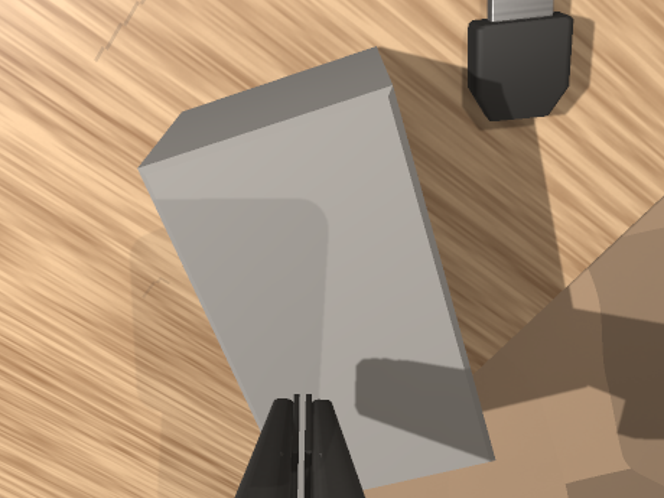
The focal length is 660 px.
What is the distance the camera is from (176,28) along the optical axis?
13.8 centimetres

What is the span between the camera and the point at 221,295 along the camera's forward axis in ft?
0.39

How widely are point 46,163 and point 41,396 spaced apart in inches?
2.73

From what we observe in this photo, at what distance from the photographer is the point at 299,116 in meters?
0.11

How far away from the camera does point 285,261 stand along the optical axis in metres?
0.12

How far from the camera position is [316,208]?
112 millimetres

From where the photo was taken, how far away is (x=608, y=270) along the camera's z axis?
0.17 m

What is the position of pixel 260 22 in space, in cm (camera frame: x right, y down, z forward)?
(-1.5, -4.7, 13.7)

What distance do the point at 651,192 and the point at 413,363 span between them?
74 millimetres

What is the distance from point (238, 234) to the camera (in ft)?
0.37

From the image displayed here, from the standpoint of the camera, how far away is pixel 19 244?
159mm

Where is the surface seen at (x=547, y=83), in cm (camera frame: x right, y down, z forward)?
(4.3, -3.3, 13.4)

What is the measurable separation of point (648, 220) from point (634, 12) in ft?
0.16
